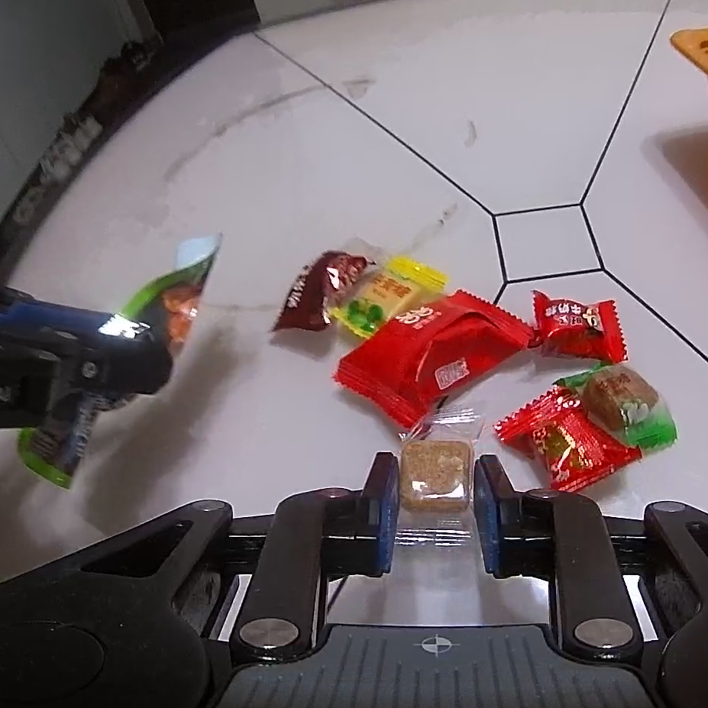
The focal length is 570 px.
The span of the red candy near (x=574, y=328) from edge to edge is 0.8 inches.
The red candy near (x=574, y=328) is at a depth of 8.3 inches.
